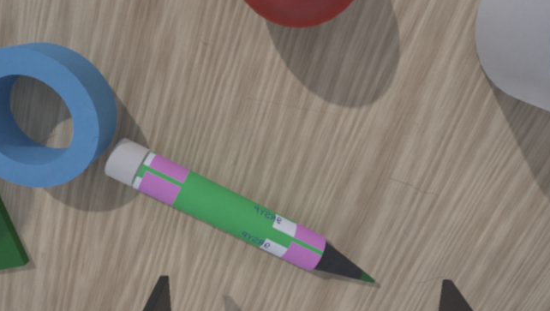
The point at (207, 131) and the marker seen at (226, 210) sit about 3.2 centimetres from each other.
The marker seen at (226, 210) has a depth from the camera of 16.5 centimetres.
From the point at (271, 294) to the point at (26, 85) it is 13.3 centimetres.
In this image, the depth of the point at (17, 271) is roughly 19.0 centimetres.
The picture puts the point at (268, 194) at a depth of 17.9 centimetres.
Seen from the camera, the point at (207, 131) lies at a depth of 17.0 centimetres.
Between the point at (56, 102) and the point at (373, 277), the one that lies farther from the camera is the point at (373, 277).
The vector from the point at (268, 194) to the point at (56, 102) has a length of 9.0 centimetres.
